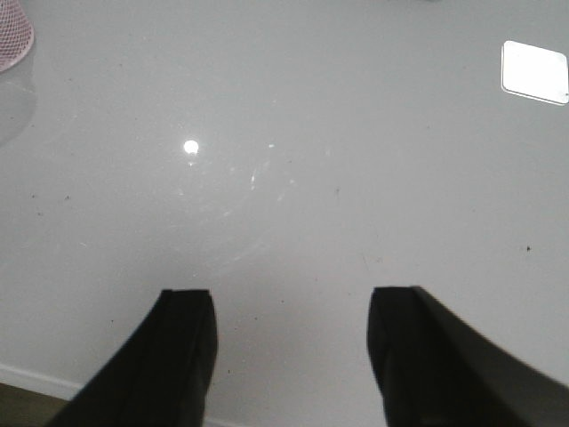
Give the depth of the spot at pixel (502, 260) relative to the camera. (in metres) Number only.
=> 0.330
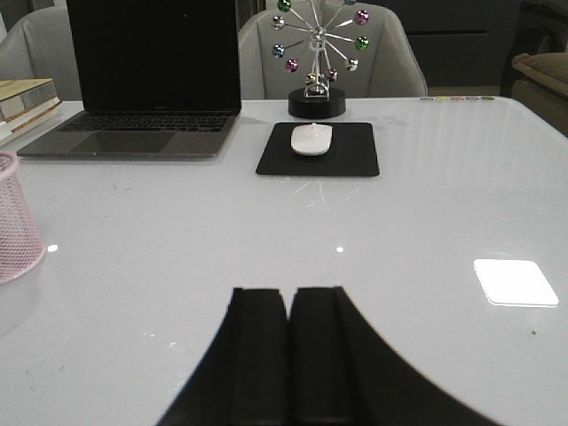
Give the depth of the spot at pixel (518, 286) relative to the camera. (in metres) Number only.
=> 0.374
